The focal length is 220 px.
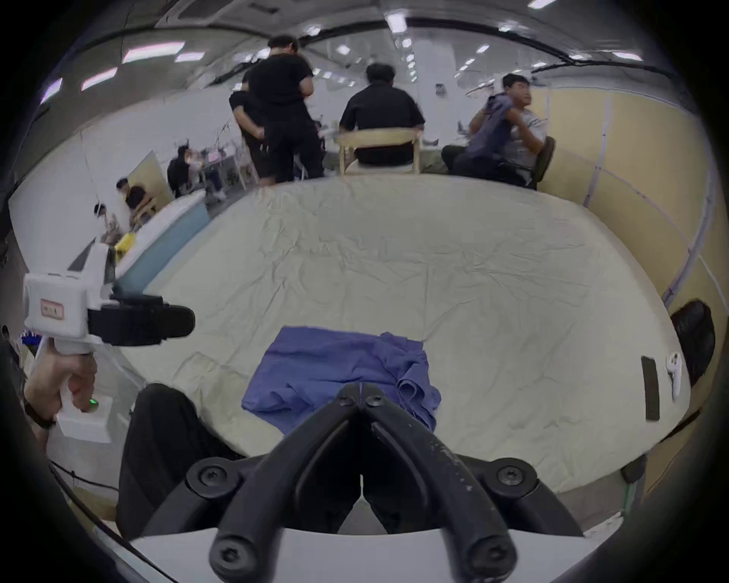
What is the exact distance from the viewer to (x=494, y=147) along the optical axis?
929 millimetres

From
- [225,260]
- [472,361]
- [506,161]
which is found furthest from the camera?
[506,161]

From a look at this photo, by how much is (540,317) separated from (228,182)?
548.9cm

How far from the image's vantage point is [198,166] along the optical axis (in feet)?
7.920

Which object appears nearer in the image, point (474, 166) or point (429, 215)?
point (429, 215)

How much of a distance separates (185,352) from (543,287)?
32.30 inches

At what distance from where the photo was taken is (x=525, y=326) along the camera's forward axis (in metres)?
0.322

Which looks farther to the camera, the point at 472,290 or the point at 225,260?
the point at 225,260

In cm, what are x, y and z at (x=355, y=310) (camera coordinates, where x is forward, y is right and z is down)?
(39.9, -1.8, 3.4)

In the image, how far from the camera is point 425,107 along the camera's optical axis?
13.682ft

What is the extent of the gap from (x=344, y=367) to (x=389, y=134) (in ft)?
4.003

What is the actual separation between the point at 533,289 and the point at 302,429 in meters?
0.500

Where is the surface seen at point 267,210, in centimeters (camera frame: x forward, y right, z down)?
(82.7, -42.1, -35.1)

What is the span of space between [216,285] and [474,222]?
0.774 meters

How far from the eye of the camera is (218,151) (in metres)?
2.693

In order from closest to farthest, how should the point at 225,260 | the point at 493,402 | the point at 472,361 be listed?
the point at 493,402 < the point at 472,361 < the point at 225,260

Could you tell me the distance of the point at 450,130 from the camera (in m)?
4.432

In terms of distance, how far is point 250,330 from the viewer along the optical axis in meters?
0.392

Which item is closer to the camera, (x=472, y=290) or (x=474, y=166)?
(x=472, y=290)

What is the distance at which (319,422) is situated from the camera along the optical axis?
7.0 centimetres

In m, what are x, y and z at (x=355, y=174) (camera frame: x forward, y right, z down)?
(1.315, -0.062, -0.794)

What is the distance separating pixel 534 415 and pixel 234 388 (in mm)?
483

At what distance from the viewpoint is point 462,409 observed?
0.252m
